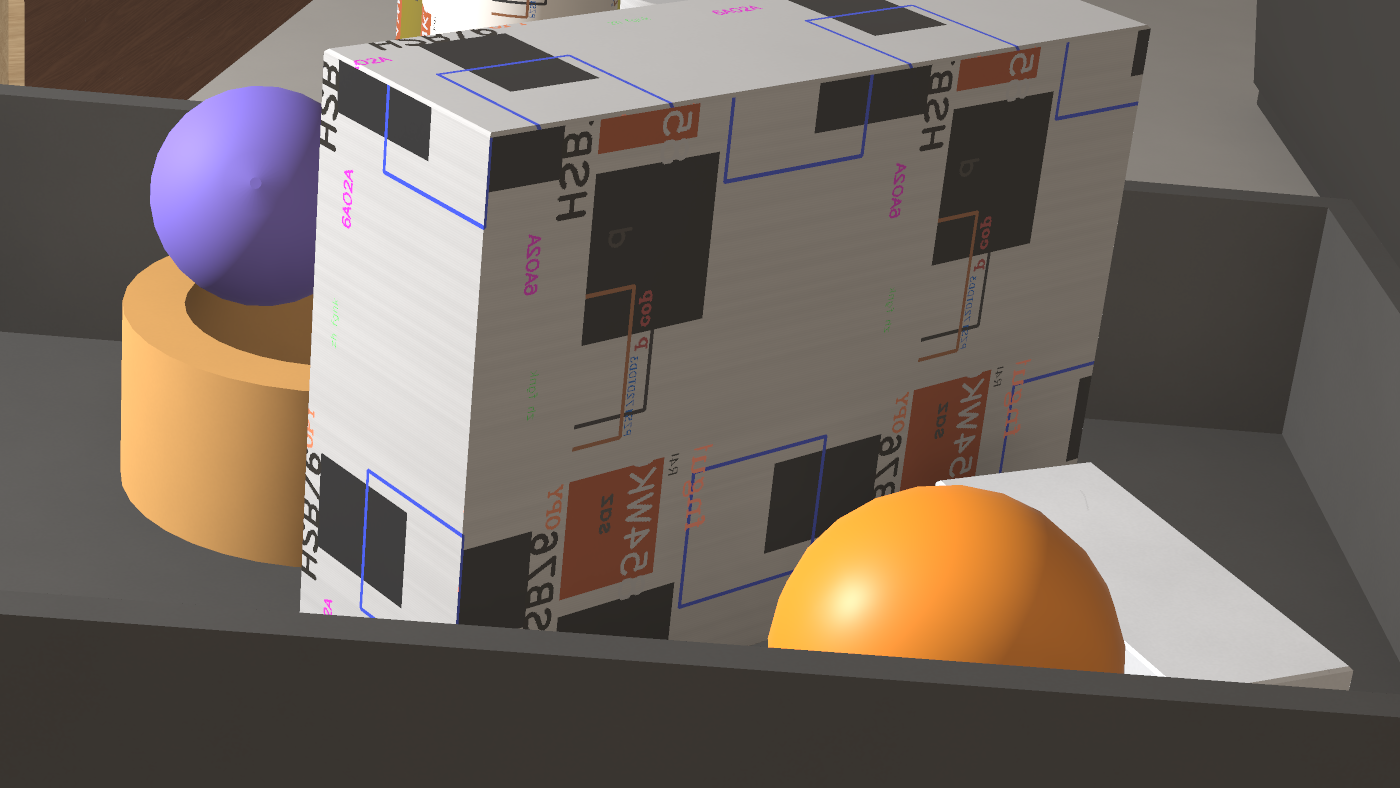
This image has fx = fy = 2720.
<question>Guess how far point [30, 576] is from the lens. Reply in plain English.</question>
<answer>Depth: 0.658 meters.</answer>
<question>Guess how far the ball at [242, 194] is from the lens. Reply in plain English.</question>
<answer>Depth: 0.676 meters.</answer>
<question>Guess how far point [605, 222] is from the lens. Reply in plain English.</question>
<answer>Depth: 0.576 meters.</answer>
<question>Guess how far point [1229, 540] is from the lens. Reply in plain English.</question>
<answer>Depth: 0.741 meters.</answer>
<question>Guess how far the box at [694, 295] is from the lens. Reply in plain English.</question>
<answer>Depth: 0.602 meters.</answer>
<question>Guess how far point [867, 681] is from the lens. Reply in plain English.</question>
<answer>Depth: 0.507 meters.</answer>
